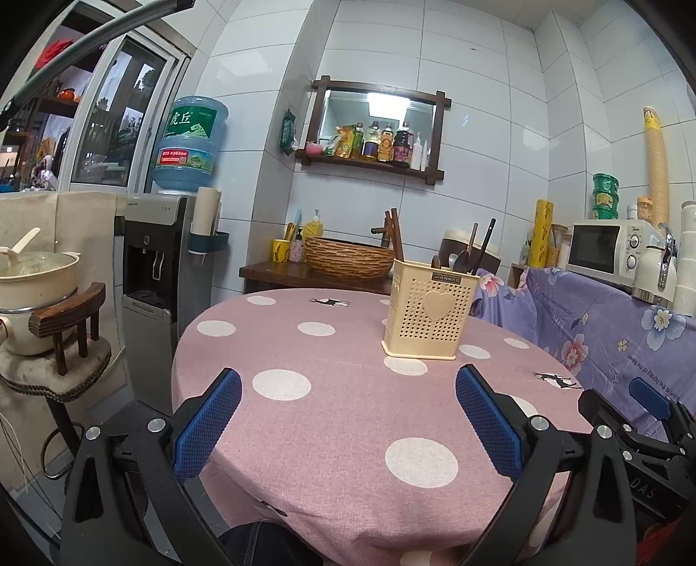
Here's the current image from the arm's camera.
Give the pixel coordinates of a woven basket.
column 348, row 258
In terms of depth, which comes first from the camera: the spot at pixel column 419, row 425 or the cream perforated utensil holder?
spot at pixel column 419, row 425
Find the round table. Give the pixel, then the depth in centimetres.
column 348, row 413, 27.1 centimeters
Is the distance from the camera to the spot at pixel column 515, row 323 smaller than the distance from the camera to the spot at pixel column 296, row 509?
No
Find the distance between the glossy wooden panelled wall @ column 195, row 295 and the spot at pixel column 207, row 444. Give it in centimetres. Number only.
Not in frame
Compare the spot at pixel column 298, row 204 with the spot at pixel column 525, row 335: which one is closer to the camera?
spot at pixel column 525, row 335
